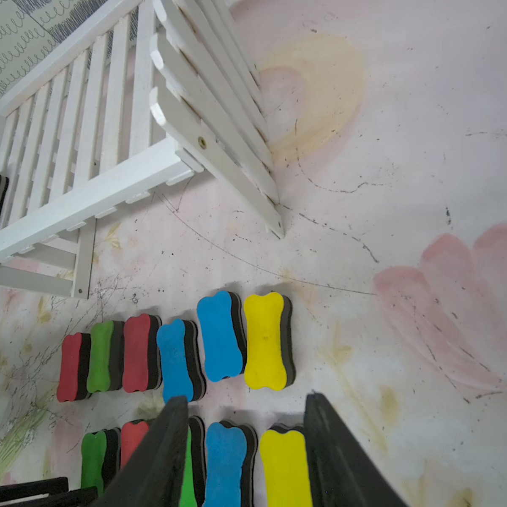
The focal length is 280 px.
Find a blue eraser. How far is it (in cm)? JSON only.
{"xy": [217, 309], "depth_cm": 26.4}
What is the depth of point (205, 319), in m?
0.268
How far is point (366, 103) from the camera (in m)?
0.269
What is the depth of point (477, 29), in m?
0.238
